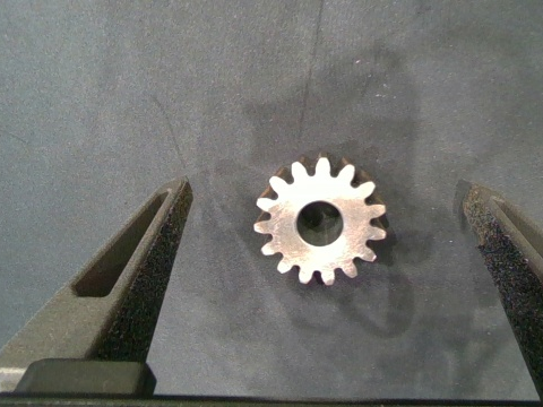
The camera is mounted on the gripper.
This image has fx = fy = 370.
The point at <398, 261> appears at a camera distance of 141 millimetres.
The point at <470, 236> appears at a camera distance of 135 millimetres.
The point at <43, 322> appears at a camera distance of 73 millimetres.
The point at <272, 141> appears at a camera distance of 136 millimetres.
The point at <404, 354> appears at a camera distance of 150 millimetres.
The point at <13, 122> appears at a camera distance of 147 millimetres.
